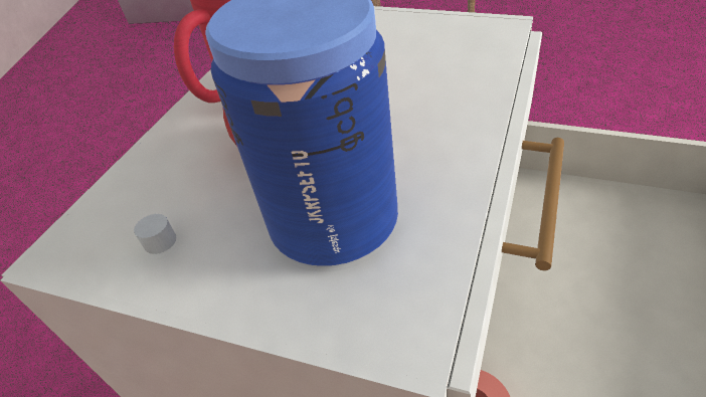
Which of the two, the jar at (x=310, y=116) or the cap at (x=155, y=233), is further from the camera?
The cap.
Please determine how far apart the cap at (x=155, y=233) and the jar at (x=310, y=116) are. No need to be exact. Write numbers in words.
Fifteen centimetres.
how far between the point at (x=5, y=295) and the point at (x=303, y=190)
No need to be exact. Write numbers in words.
Two hundred nine centimetres.
The point at (x=146, y=266): how much farther than the point at (x=303, y=190)? No need to be exact. Write numbers in words.
Seven centimetres.
If I'm looking through this camera, how far away is the point at (x=376, y=268)? No need to be exact. Write numbers in words.
Thirty centimetres.
Between the point at (x=369, y=54) and the point at (x=181, y=104), which is nearer the lens?
The point at (x=369, y=54).
